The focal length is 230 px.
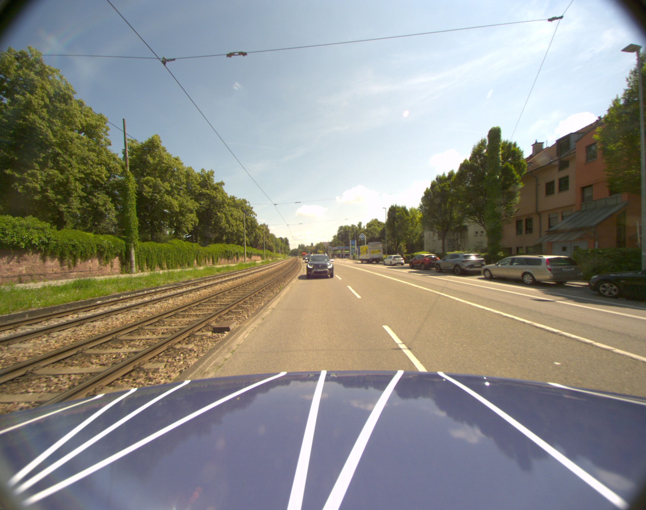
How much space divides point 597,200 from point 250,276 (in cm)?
2498

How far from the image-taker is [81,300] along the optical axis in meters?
8.02

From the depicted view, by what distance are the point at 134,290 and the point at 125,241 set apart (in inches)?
428

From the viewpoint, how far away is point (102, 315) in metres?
7.04

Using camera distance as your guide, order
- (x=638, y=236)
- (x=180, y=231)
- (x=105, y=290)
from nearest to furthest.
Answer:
(x=105, y=290) < (x=638, y=236) < (x=180, y=231)

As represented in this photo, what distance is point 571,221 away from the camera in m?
15.6

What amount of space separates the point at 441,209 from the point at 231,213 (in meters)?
31.8

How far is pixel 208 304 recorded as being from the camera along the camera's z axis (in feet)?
27.0

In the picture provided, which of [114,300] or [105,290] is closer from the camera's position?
[114,300]

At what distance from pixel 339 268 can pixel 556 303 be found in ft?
62.6

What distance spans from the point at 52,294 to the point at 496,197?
26.6 meters

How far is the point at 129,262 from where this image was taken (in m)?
18.3

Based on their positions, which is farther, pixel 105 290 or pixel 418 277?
pixel 418 277

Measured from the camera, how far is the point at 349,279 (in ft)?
47.0

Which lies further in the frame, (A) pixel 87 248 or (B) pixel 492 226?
(B) pixel 492 226

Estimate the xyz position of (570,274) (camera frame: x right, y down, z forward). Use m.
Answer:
(11.30, 0.79, 10.41)

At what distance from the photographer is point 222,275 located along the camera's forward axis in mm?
19008

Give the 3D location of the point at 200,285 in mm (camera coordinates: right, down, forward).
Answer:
(-7359, 1655, 13517)

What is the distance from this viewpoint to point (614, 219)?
13.5 meters

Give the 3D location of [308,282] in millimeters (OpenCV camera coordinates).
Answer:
(-965, 1523, 13988)

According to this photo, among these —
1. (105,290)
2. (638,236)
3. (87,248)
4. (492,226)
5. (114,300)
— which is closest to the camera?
(114,300)

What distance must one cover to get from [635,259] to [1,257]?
29.9 m

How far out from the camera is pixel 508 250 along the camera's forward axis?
20.6 m
